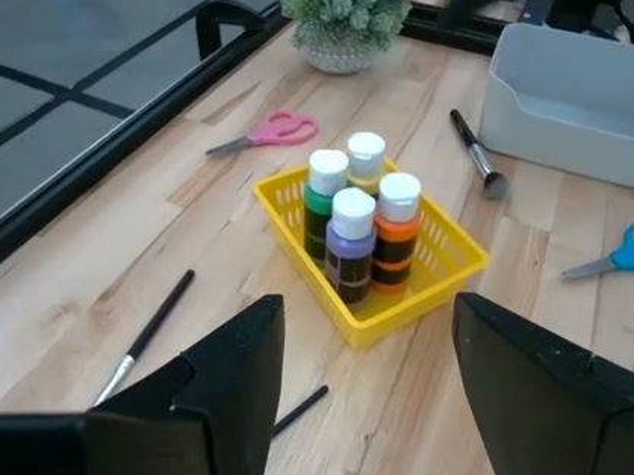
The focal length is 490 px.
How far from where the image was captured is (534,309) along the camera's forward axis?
0.374 m

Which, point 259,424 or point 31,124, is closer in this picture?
point 259,424

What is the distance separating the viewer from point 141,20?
8.708ft

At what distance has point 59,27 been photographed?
102.23 inches

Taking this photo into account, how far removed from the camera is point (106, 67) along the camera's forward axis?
2.321 m

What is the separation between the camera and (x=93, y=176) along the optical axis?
0.466 meters

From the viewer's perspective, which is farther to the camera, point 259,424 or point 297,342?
point 297,342

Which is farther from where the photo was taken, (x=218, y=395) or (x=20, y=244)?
(x=20, y=244)

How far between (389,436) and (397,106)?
14.73 inches

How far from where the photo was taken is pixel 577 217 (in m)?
0.441

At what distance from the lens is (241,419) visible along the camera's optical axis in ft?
0.235

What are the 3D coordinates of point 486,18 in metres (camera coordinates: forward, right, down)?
(0.673, 0.237, -0.306)

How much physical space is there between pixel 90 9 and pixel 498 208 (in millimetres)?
2994

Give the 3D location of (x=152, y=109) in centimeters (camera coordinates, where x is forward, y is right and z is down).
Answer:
(52.8, -17.7, -13.7)

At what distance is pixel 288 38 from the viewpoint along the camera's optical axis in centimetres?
66.6

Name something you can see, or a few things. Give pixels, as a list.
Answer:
- small yellow mesh basket (433, 268)

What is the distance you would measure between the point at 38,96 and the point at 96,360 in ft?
7.282

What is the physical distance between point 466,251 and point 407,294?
58 mm
